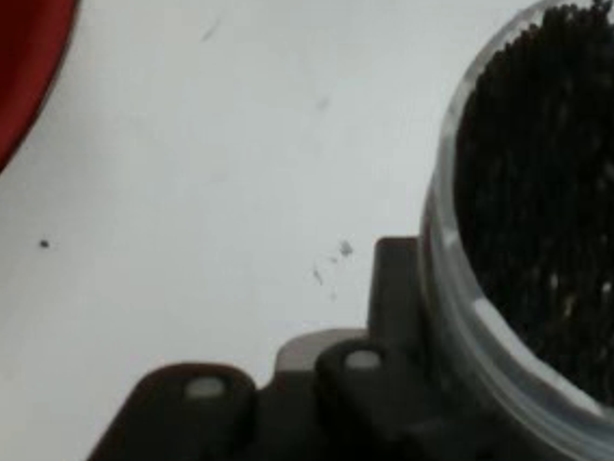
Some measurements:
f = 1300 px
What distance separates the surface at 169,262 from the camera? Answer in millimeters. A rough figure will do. approx. 427 millimetres
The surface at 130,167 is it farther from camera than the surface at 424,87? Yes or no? no
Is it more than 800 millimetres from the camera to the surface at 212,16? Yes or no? no
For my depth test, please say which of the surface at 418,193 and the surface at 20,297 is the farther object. the surface at 418,193
